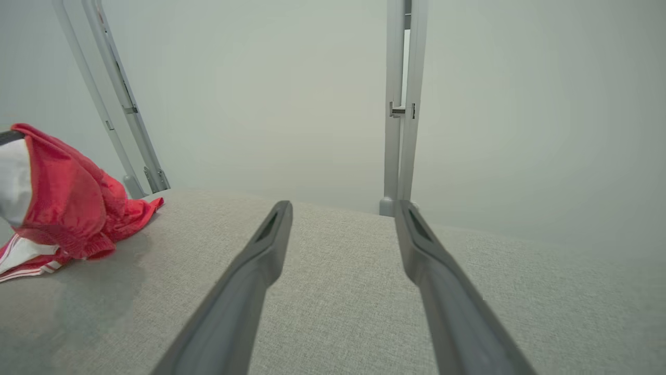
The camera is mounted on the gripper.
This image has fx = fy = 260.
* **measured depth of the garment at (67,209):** 297 mm
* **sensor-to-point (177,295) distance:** 298 mm
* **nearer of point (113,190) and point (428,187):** Point (113,190)
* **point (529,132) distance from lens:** 513 mm
